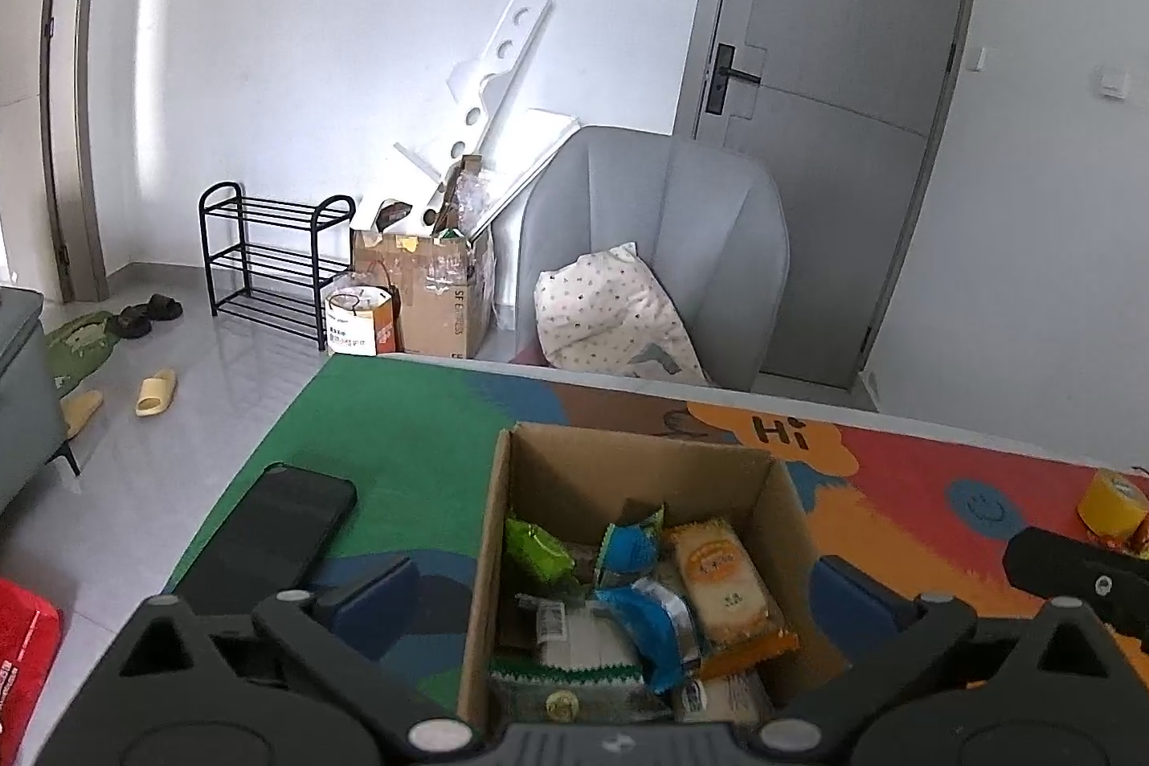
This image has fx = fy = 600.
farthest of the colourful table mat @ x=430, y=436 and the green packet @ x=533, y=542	colourful table mat
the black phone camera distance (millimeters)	339
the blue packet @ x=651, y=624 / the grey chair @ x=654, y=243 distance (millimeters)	909
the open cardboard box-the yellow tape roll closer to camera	open cardboard box
